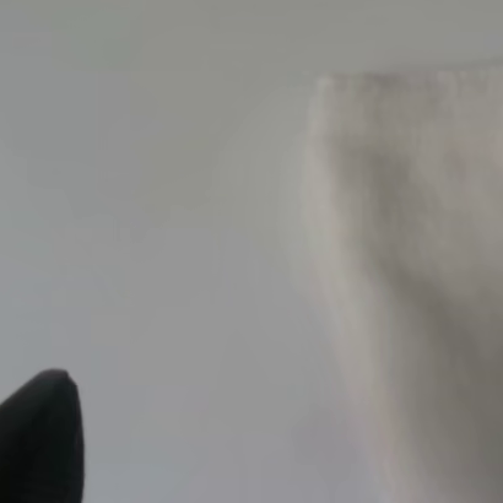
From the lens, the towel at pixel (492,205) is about 22.4 centimeters away.
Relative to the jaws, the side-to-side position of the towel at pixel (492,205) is 5.7 centimeters right.
